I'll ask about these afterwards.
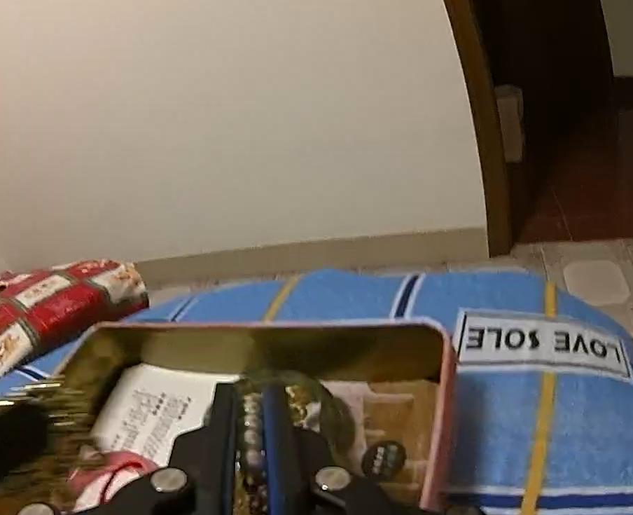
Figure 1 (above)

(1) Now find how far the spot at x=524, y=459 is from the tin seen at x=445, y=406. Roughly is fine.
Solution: ~5 cm
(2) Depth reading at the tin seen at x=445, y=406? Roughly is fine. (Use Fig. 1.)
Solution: ~12 cm
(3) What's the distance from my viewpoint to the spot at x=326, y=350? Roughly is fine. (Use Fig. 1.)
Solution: ~18 cm
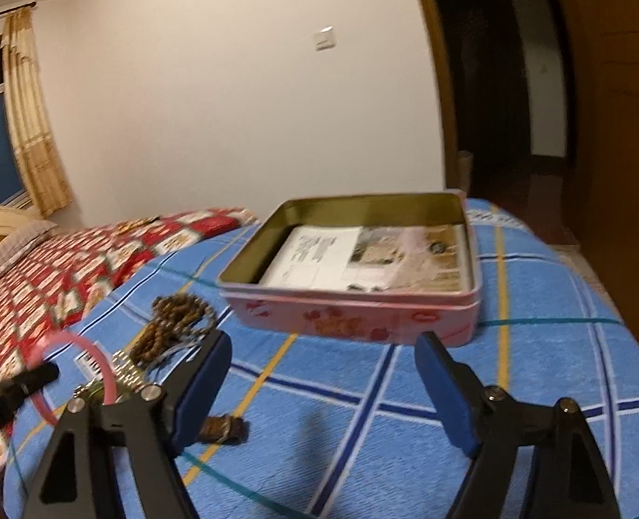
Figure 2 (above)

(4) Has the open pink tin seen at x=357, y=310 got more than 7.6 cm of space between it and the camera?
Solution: yes
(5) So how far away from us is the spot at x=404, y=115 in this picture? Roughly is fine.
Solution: ~106 cm
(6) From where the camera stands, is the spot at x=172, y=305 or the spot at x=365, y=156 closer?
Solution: the spot at x=172, y=305
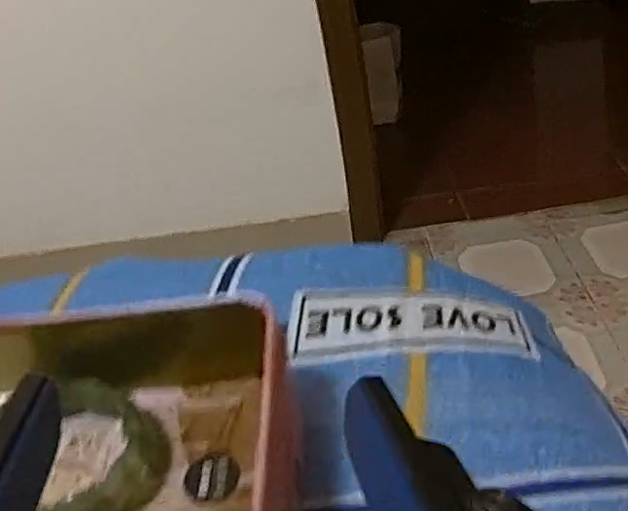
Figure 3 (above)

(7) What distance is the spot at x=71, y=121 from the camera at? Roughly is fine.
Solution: ~115 cm
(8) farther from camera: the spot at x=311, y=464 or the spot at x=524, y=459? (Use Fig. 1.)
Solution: the spot at x=524, y=459
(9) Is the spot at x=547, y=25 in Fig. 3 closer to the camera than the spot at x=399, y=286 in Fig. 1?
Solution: no
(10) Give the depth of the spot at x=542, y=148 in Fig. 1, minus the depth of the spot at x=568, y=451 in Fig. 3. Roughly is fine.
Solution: 163 cm
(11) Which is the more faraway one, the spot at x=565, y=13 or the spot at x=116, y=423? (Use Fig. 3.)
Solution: the spot at x=565, y=13
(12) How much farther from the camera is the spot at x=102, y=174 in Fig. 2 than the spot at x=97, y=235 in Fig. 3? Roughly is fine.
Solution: 39 cm
